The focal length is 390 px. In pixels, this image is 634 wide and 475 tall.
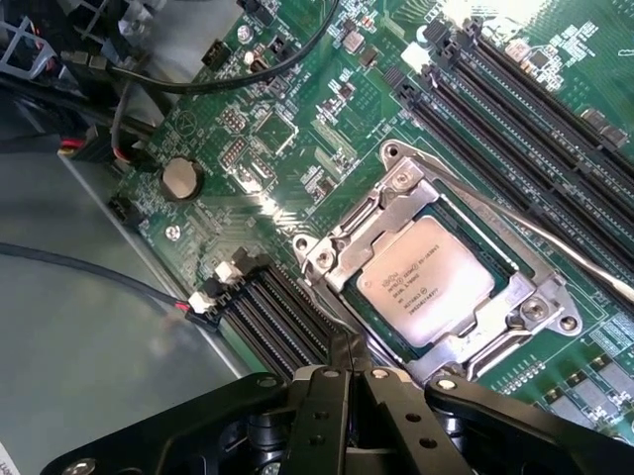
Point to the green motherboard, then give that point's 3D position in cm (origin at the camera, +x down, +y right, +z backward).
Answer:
(298, 119), at (-5.5, -0.8, -17.3)

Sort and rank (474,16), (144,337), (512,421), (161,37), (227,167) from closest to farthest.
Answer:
(512,421) → (474,16) → (144,337) → (227,167) → (161,37)

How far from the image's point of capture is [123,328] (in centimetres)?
15.9

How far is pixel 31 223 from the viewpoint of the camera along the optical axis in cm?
16.0

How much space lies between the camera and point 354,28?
0.162 meters

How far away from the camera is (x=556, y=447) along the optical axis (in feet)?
0.245

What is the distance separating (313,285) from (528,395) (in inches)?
3.75

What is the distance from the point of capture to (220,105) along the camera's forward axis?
18.5cm

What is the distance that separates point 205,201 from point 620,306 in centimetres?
17.6

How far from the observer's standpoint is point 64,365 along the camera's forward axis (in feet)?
0.422

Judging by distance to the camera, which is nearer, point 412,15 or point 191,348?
point 412,15

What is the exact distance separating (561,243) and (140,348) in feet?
0.549

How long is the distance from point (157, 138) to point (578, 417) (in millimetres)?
220

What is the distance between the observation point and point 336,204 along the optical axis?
0.170m

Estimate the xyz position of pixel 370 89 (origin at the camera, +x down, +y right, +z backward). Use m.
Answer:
(-0.064, 0.023, -0.162)

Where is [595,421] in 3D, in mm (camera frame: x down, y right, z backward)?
(66, 103, -141)

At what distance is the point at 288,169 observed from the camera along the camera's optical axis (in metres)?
0.176
